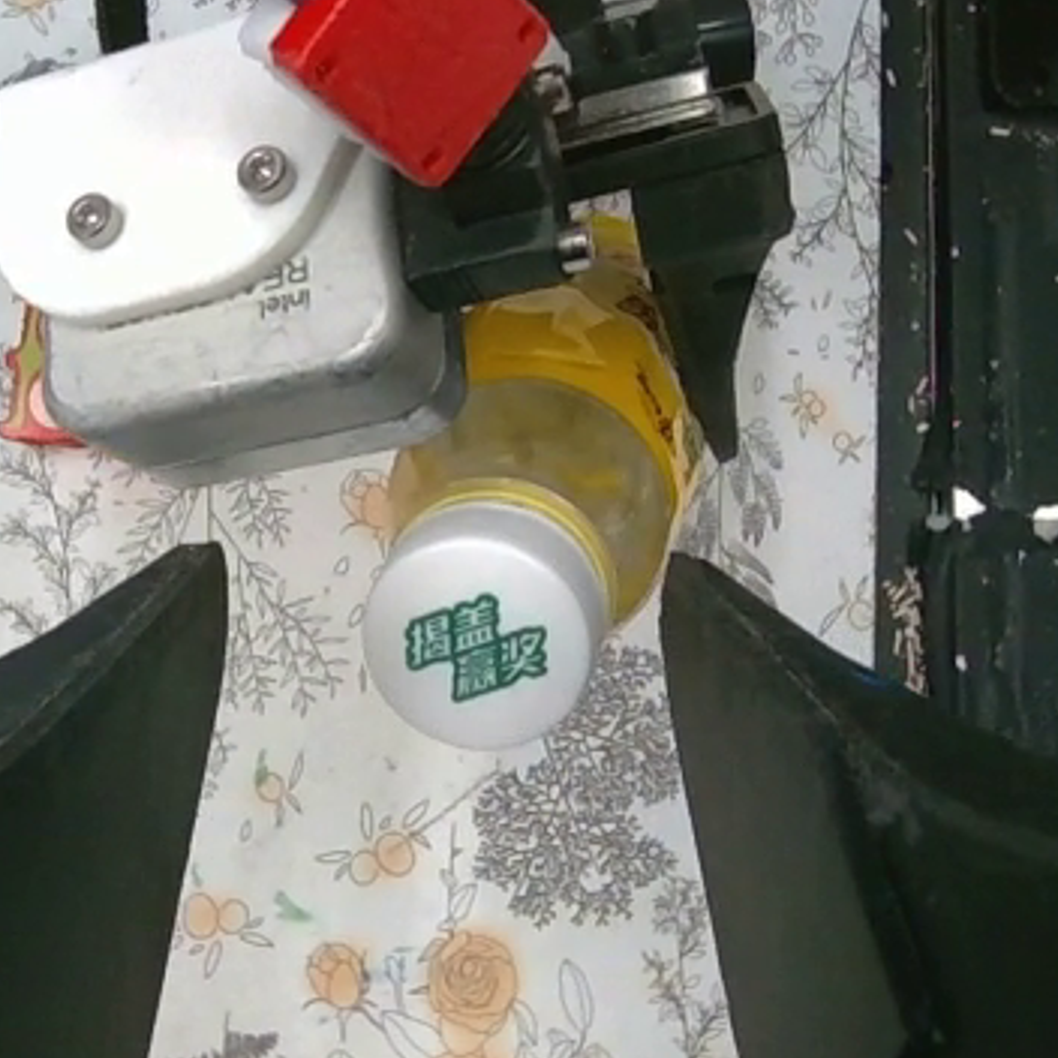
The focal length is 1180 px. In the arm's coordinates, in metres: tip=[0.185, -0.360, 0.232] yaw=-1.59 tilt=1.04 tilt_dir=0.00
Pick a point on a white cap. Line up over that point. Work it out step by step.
White cap: pixel (488, 614)
Where the gripper would land: (443, 580)
Error right in the image ≈ 0.005 m
Error up in the image ≈ -0.005 m
Image right, in the arm's axes = (cos(yaw), sin(yaw)) = (cos(-1.59), sin(-1.59)) = (-0.019, -1.000)
Image up, in the arm's axes = (-sin(yaw), cos(yaw)) = (1.000, -0.019)
Move = error right × image right + error up × image up = 0.005 × (-0.019, -1.000) + (-0.005) × (1.000, -0.019) = (-0.005, -0.005) m
Goal = tip + move = (0.185, -0.360) + (-0.005, -0.005) = (0.180, -0.365) m
Distance to move = √((-0.005)² + (-0.005)²) = 0.007 m
Lined up already (within 0.02 m)? 0.007 < 0.02, so yes
